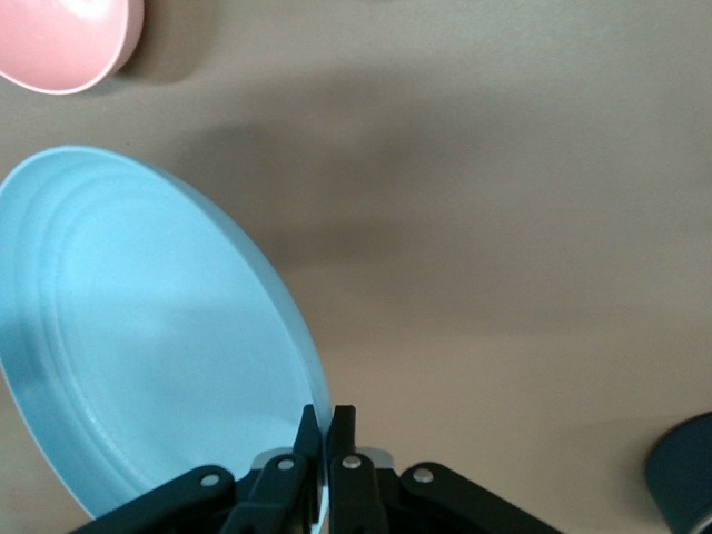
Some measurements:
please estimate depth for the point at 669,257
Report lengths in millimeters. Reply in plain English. 344mm.
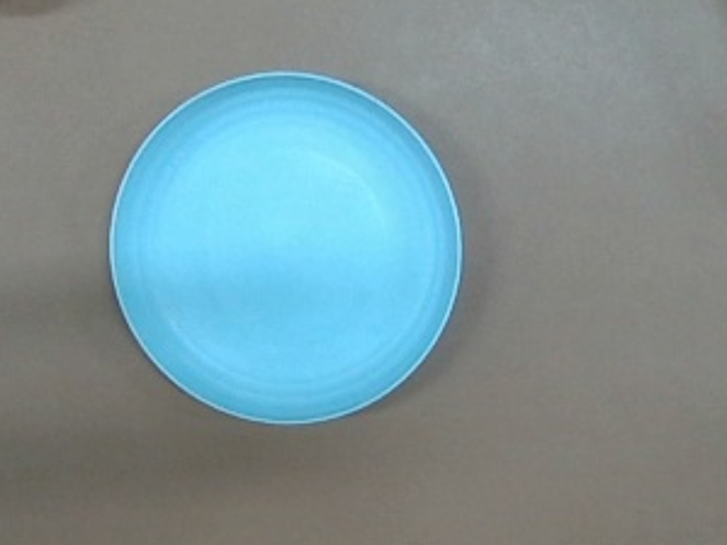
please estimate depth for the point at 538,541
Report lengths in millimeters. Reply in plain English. 567mm.
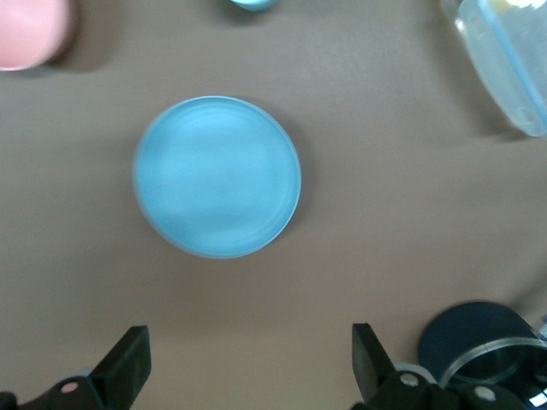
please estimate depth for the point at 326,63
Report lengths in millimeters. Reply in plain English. 391mm.
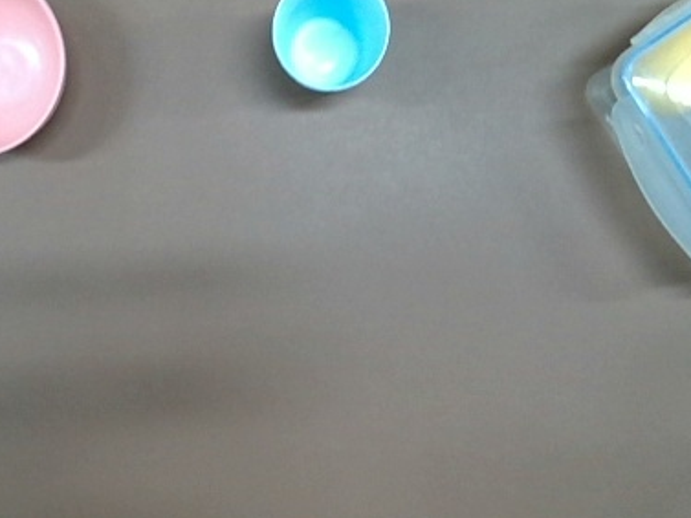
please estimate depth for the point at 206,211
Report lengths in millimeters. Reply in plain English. 548mm.
